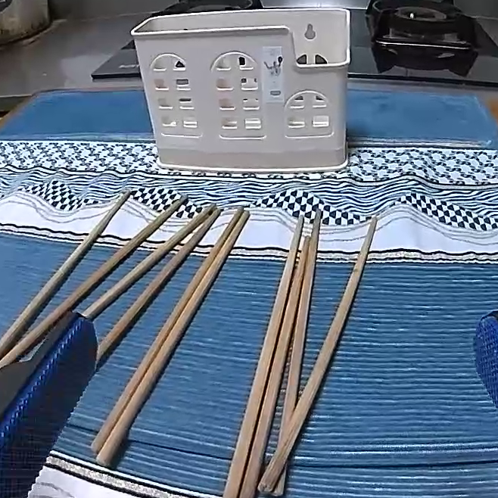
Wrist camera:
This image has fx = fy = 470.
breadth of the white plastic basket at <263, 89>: 7.4 in.
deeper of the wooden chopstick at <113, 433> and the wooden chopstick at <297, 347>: The wooden chopstick at <297, 347>.
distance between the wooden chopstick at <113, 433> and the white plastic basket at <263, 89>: 11.6 in.
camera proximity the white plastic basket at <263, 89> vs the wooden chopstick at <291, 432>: The wooden chopstick.
